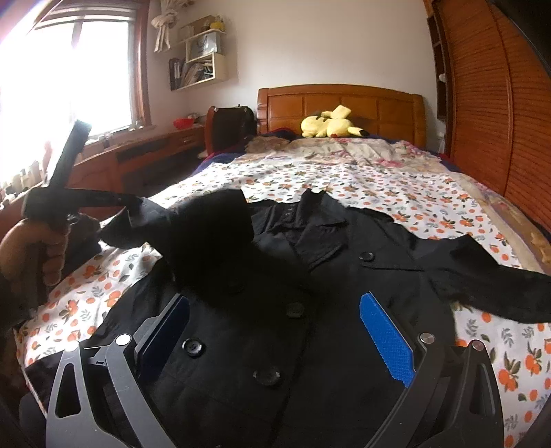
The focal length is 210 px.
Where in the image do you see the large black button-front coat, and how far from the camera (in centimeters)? x=310, y=262, 34.3 cm
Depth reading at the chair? 130.2 cm
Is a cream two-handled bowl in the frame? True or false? False
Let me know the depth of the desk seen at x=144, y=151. 119.2 cm
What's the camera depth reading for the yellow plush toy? 141.8 cm
